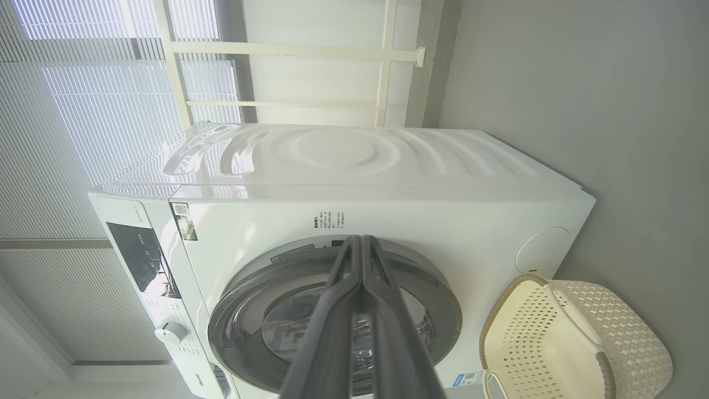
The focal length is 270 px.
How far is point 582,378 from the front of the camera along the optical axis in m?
0.499

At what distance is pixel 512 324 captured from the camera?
0.574m

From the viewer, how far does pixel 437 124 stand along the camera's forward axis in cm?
115.9

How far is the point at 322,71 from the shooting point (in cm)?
121.3

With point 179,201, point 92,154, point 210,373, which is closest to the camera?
point 179,201

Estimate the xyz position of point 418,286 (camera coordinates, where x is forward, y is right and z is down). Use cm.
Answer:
(45.5, 11.3, 10.9)

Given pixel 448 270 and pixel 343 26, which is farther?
pixel 343 26

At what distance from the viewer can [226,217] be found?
40.5 cm

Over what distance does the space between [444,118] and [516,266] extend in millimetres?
777

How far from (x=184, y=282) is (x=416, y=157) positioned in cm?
50.5

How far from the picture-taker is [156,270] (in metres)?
0.457

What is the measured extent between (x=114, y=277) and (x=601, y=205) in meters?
2.396

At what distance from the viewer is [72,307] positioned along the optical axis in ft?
6.004

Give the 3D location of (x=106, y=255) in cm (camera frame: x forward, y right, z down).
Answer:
(164.2, -151.7, 20.8)

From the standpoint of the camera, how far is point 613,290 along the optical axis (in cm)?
44.3

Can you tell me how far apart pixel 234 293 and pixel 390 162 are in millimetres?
375

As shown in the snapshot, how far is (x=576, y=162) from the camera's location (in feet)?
1.686

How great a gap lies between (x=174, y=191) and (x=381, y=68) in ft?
3.504

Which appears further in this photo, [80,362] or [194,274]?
[80,362]

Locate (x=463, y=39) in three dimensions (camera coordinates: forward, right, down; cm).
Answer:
(93.1, 39.6, -64.0)

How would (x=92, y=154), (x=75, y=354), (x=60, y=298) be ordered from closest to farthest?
(x=92, y=154) → (x=60, y=298) → (x=75, y=354)

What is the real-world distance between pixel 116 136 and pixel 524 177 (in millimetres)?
1727

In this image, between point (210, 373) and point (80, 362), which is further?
point (80, 362)
